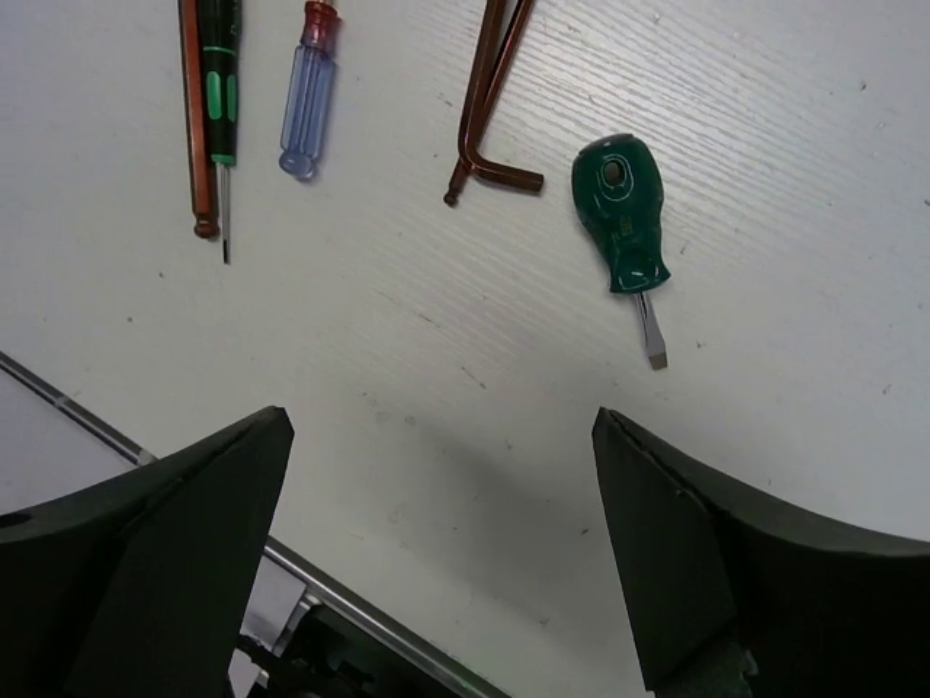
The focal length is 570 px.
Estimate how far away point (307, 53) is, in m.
0.249
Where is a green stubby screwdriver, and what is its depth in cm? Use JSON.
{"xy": [618, 192], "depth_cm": 21.2}
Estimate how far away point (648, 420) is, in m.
0.256
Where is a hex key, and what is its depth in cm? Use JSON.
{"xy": [486, 80], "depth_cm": 23.8}
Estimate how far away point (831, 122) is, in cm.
21.7
